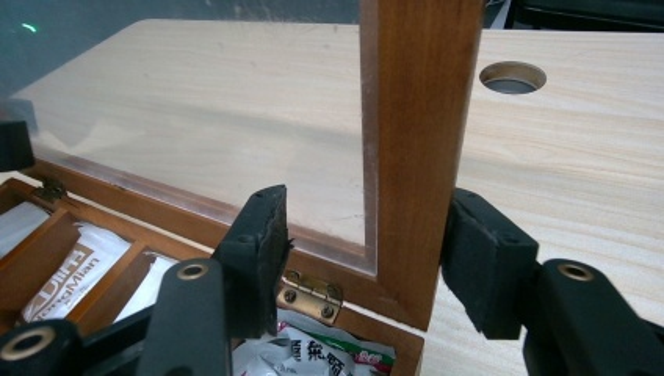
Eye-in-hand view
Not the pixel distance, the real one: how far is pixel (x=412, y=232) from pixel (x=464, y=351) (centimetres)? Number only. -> 10.5
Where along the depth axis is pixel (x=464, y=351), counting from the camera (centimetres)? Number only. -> 15.3
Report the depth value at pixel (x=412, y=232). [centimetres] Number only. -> 8.0
